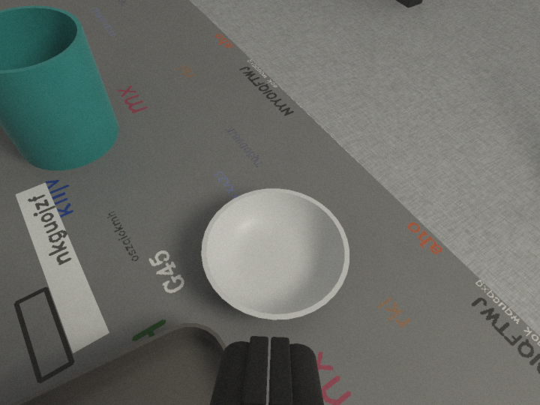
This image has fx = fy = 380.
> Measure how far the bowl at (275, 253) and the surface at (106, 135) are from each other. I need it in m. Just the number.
0.160
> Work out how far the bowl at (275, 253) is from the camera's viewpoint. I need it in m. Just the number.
0.250
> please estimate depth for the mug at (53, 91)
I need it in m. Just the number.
0.240
